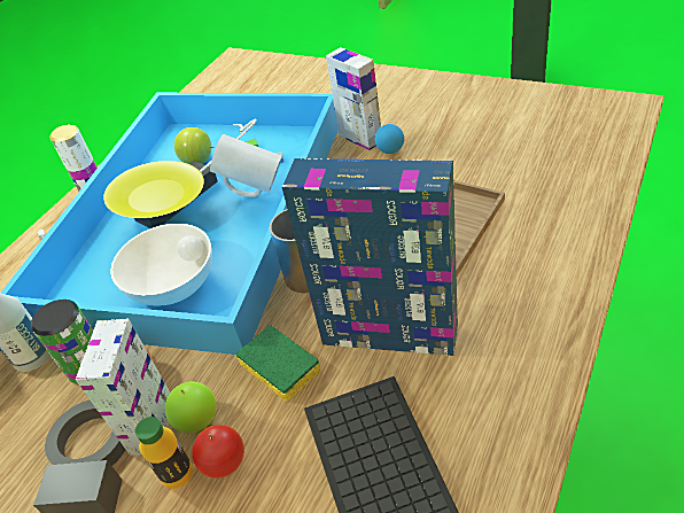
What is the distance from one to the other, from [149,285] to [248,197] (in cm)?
25.6

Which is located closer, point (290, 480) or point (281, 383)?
point (290, 480)

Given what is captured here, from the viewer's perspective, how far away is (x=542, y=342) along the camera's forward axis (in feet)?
3.036

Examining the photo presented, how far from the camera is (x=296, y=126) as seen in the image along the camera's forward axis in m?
1.401

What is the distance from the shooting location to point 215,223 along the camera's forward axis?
1211 millimetres

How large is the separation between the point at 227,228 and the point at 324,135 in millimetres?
266

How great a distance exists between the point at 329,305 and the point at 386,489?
0.252 meters

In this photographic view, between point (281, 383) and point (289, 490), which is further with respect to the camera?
point (281, 383)

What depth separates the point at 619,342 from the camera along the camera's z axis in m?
1.840

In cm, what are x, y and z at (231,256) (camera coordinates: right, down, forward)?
(-18.9, 0.0, 114.0)

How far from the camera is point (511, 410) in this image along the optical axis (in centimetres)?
85.7

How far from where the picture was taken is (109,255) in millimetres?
1188

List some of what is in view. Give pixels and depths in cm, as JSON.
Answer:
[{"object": "box", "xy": [378, 250], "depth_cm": 81.4}, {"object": "block", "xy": [78, 491], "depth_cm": 80.3}, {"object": "bowl", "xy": [161, 265], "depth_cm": 113.5}, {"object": "can", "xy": [63, 334], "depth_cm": 91.3}]

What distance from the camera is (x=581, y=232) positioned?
1.068m

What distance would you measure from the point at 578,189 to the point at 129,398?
798 millimetres

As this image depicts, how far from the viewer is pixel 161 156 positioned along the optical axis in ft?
4.567

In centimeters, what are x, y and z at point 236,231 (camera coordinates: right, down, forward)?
(-18.7, -4.5, 118.6)
